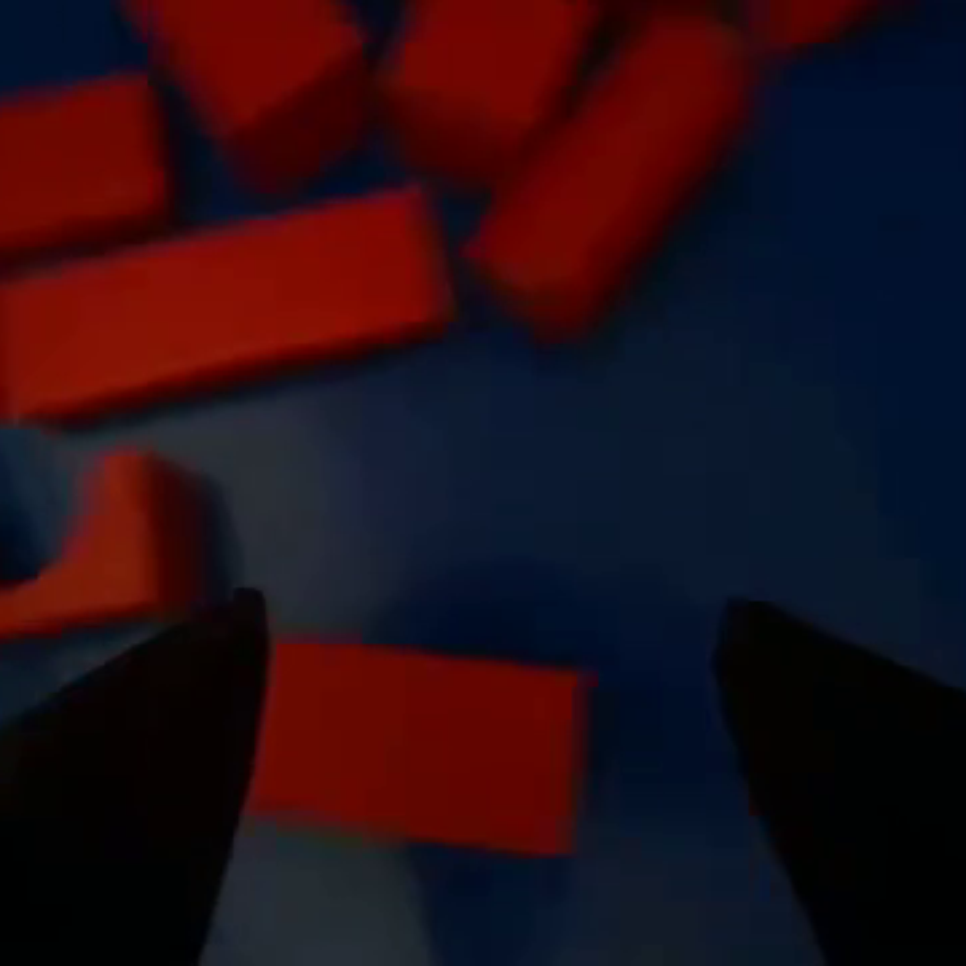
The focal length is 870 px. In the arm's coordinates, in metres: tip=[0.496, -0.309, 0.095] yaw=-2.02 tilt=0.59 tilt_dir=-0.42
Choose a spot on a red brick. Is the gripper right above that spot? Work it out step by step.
Red brick: at (411, 744)
Where the gripper would land: (464, 647)
Offset right in the image ≈ -0.009 m
Offset up in the image ≈ -0.016 m
Image right, in the arm's axes = (cos(yaw), sin(yaw)) = (cos(-2.02), sin(-2.02)) = (-0.434, -0.901)
Image up, in the arm's axes = (-sin(yaw), cos(yaw)) = (0.901, -0.434)
Move = offset right * image right + offset up * image up = -0.009 * (-0.434, -0.901) + (-0.016) * (0.901, -0.434) = (-0.011, 0.015) m
Target = tip + move = (0.496, -0.309) + (-0.011, 0.015) = (0.485, -0.294) m
Length of the move = sqrt((-0.011)^2 + 0.015^2) = 0.019 m
Lined up (within 0.02 m)? 0.019 < 0.02, so yes
